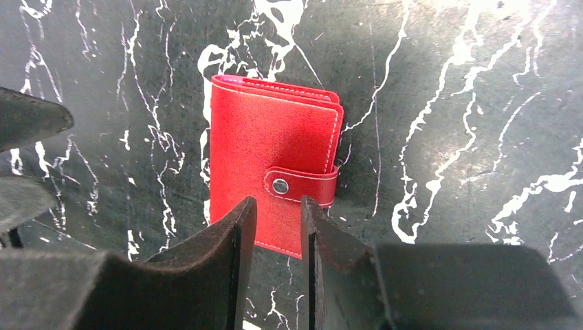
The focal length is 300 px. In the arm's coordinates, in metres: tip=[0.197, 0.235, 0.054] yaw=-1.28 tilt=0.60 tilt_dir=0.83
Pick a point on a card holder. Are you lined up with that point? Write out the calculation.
Card holder: pixel (276, 120)
Going straight down, the gripper lands at: (290, 185)
Gap right in the picture ≈ -0.008 m
Gap up in the picture ≈ 0.036 m
Picture right, in the arm's axes = (cos(yaw), sin(yaw)) = (cos(-1.28), sin(-1.28)) = (0.287, -0.958)
Picture up, in the arm's axes = (-sin(yaw), cos(yaw)) = (0.958, 0.287)
Move = gap right × picture right + gap up × picture up = -0.008 × (0.287, -0.958) + 0.036 × (0.958, 0.287) = (0.032, 0.018) m
Target = tip + move = (0.197, 0.235) + (0.032, 0.018) = (0.229, 0.253) m
Distance to move = √(0.032² + 0.018²) = 0.037 m
Lined up (within 0.02 m)? 0.037 ≥ 0.02, so no
